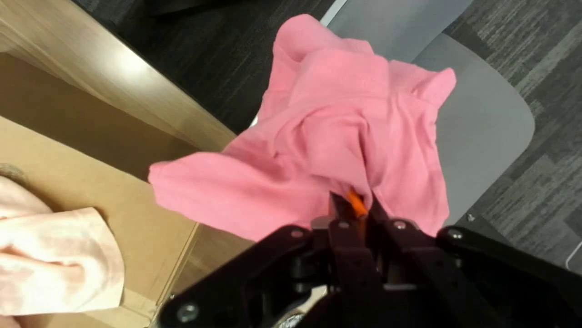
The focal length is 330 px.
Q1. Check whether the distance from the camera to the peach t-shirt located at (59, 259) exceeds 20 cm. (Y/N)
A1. Y

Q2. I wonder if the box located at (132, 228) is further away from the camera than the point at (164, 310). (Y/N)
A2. Y

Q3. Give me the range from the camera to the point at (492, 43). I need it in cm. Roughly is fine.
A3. Approximately 138 cm

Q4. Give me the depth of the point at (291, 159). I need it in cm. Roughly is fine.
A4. Approximately 15 cm

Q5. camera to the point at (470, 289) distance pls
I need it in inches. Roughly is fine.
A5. Approximately 3 in

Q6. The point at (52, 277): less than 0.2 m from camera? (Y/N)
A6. N

